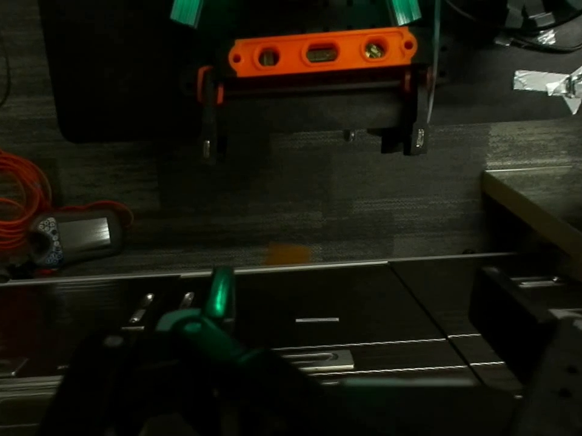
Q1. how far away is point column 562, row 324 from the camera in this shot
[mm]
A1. 121 mm

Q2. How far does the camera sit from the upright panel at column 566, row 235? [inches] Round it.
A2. 40 in

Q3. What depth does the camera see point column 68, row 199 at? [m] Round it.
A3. 1.38 m

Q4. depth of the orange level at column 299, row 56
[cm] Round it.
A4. 46 cm

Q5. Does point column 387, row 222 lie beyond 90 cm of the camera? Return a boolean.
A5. true

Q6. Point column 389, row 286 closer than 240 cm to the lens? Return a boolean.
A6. true

